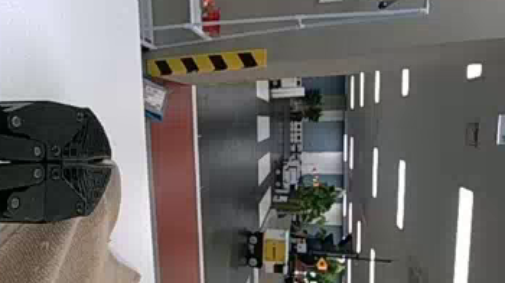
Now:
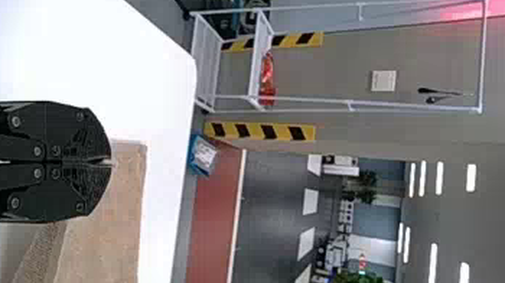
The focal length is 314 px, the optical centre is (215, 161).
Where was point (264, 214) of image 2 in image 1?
[222, 148]
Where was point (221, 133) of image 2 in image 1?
[167, 71]
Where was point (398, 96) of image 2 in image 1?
[347, 5]
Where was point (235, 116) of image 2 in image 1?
[180, 49]
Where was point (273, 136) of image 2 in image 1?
[223, 66]
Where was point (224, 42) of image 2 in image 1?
out of view
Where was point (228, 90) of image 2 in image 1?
[167, 19]
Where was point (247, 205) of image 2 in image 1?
[204, 142]
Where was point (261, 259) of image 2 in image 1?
[226, 191]
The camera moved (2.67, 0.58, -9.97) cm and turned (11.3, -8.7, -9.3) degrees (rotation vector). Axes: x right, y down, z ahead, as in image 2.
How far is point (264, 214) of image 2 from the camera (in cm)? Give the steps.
Match in image 1: (222, 148)
Lens distortion: small
Corrected for the turn = (222, 148) rotated by (-11.3, 8.7, 9.3) degrees = (268, 216)
Parallax in x = 268 − 264 = 4 px, too small to triangulate
Estimated depth ≈ 402.8 cm
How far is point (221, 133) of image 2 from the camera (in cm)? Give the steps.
Match in image 1: (167, 71)
Lens distortion: small
Corrected for the turn = (167, 71) rotated by (-11.3, 8.7, 9.3) degrees = (225, 133)
Parallax in x = 225 − 221 = 4 px, too small to triangulate
Estimated depth ≈ 227.8 cm
